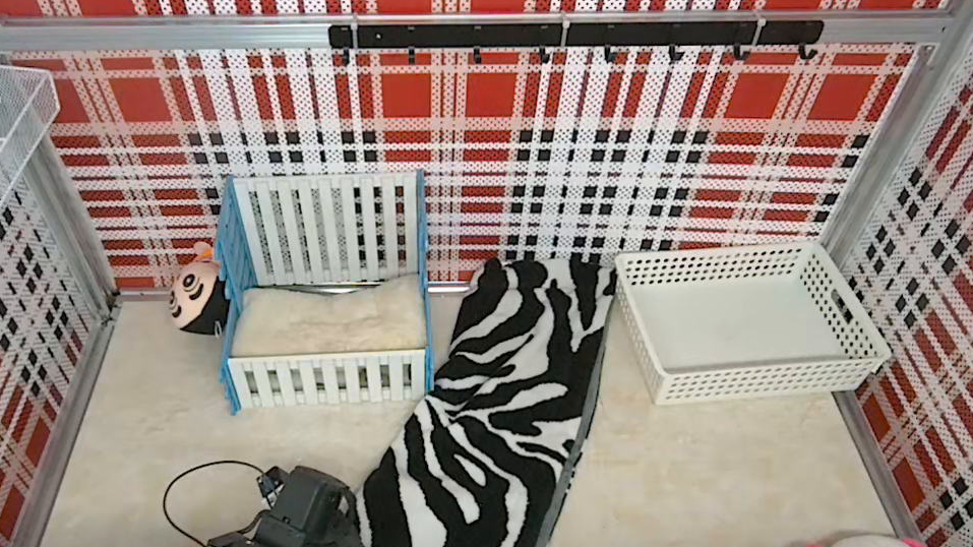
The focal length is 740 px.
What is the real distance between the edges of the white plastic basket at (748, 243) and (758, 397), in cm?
28.2
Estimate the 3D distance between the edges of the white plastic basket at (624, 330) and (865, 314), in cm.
36.5
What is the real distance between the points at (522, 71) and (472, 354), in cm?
40.5
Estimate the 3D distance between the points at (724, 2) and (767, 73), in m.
0.13
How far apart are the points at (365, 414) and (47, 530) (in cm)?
44.5
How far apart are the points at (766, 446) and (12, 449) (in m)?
1.05
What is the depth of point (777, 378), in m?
1.06
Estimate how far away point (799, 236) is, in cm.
119.0
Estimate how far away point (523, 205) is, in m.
1.18
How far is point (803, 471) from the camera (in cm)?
102.7
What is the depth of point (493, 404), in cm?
106.7
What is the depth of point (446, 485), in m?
0.98
